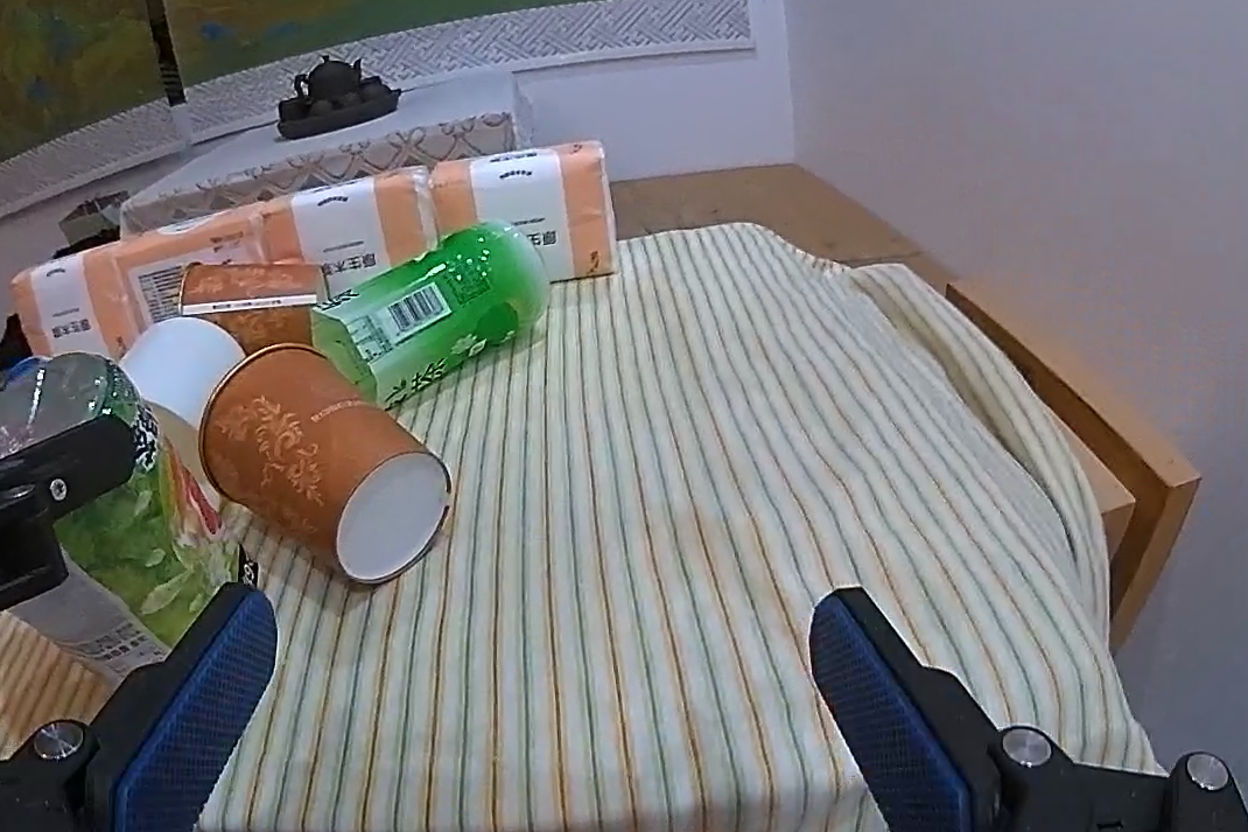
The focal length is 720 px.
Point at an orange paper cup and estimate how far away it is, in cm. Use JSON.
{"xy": [293, 444], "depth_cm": 24.2}
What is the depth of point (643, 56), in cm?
165.8
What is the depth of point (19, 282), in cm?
44.1
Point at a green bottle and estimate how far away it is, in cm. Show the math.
Pixel: (422, 316)
Endpoints: (406, 264), (461, 362)
Size in pixels = √((461 - 406)² + (362 - 264)²) = 112 px
True size ≈ 5.7 cm
Distance = focal length × true size / size in pixels = 720 × 5.7 / 112 = 36.6 cm
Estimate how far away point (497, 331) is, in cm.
38.0
